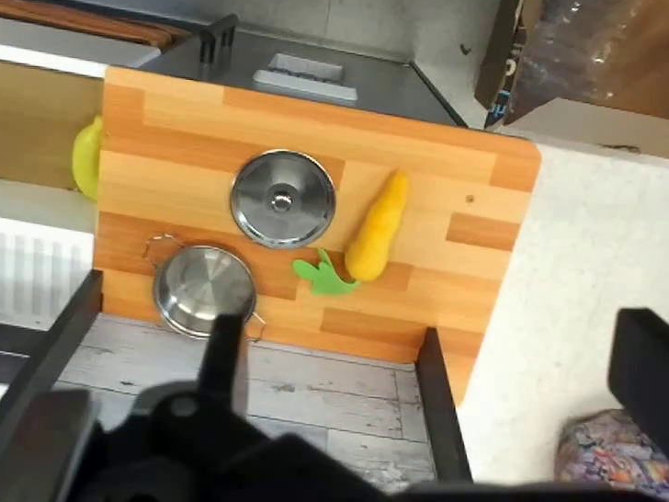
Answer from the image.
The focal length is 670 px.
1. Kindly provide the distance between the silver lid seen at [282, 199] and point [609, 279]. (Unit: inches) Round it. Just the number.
35
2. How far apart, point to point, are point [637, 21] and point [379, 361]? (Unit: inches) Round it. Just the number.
29
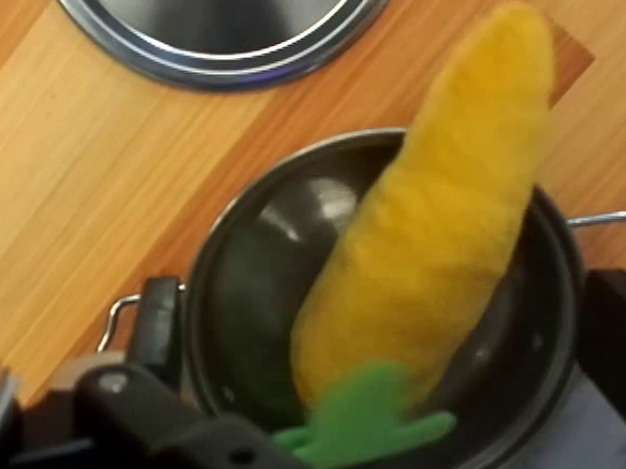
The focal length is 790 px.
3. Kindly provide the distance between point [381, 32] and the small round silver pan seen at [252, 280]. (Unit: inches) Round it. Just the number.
3
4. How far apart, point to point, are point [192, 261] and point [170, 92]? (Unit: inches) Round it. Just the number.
2
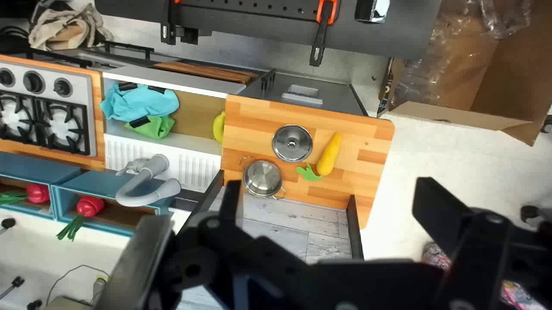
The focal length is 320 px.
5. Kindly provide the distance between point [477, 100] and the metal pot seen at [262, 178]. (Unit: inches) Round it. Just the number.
35
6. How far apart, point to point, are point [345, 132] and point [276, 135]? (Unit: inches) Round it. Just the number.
6
